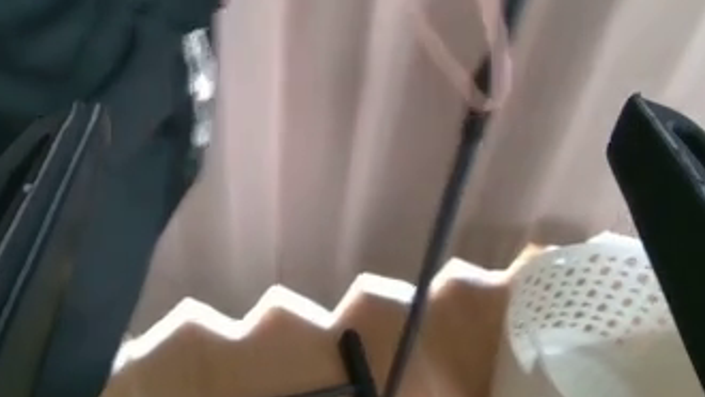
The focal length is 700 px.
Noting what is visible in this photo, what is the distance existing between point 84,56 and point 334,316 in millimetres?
1072

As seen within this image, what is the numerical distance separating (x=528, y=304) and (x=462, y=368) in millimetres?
221

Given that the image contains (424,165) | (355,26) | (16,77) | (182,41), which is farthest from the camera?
(424,165)

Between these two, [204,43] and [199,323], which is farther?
[199,323]

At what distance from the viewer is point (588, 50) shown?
1104 mm

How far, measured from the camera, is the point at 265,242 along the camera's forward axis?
1.310 m

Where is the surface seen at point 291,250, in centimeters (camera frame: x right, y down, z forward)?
(-12.2, 9.9, 135.2)

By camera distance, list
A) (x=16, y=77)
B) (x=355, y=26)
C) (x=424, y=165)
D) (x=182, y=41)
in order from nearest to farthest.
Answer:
(x=16, y=77), (x=182, y=41), (x=355, y=26), (x=424, y=165)

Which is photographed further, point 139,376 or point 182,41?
point 139,376

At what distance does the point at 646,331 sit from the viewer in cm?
135.6

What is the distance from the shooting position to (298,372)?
1389 mm

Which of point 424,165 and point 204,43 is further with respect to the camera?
point 424,165

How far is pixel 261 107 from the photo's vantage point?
105.1cm

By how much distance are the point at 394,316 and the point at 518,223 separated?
324 mm

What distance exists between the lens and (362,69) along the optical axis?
1.025 m

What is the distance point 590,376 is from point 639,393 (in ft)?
0.295

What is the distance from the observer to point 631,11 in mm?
1057

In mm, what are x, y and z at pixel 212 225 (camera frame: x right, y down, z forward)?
(-244, 44, 1192)

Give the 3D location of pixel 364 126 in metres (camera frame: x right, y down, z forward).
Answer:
(0.016, -0.117, 1.118)

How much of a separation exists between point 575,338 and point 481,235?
0.272 metres

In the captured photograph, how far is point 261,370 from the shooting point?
1.383 m

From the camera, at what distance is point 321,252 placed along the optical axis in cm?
136.6

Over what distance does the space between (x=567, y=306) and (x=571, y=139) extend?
335 millimetres
